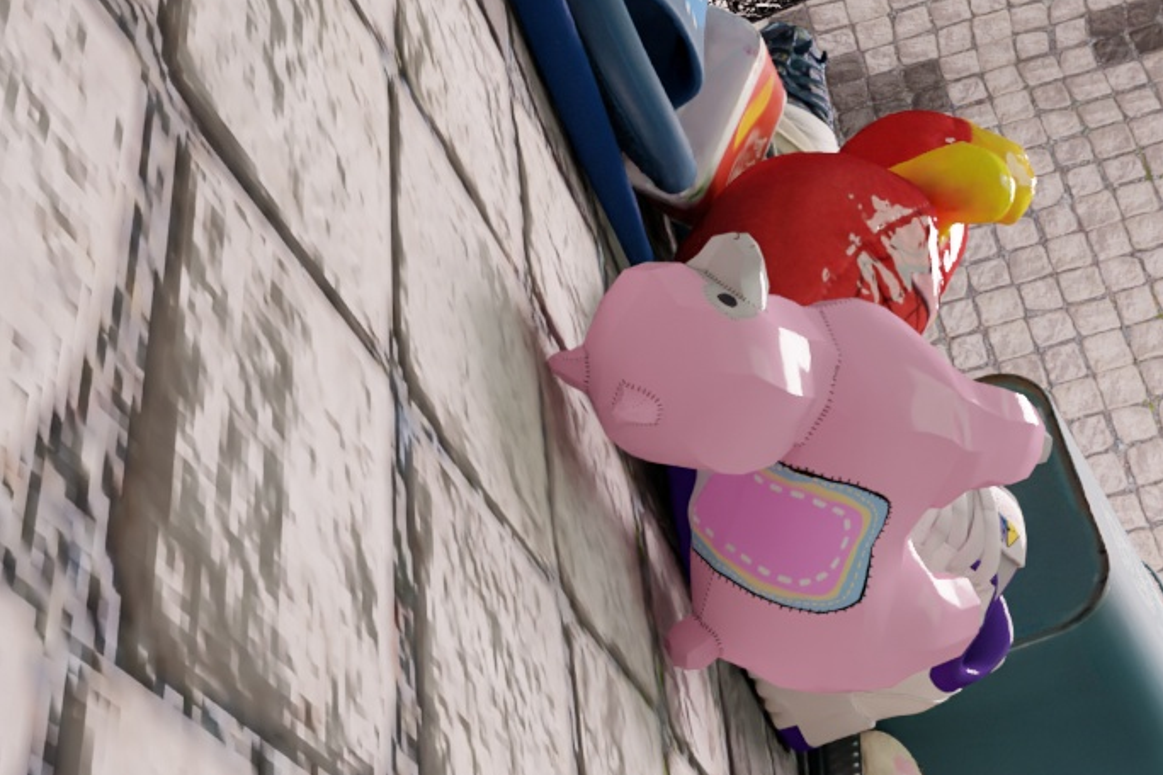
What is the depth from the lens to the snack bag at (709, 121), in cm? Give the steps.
Edge pixels: (760, 32), (668, 211)
True size parallel to the image plane ≈ 8.3 cm
Apparent size = √((760 - 668)² + (211 - 32)²) = 201 px
Focal length ≈ 1560 px
Depth = focal length × true size / apparent size = 1560 × 8.3 / 201 = 64.4 cm
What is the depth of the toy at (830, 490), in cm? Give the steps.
Edge pixels: (608, 437), (1050, 437)
True size parallel to the image plane ≈ 12.2 cm
Apparent size = 1050 - 608 = 442 px
Depth = focal length × true size / apparent size = 1560 × 12.2 / 442 = 43.1 cm
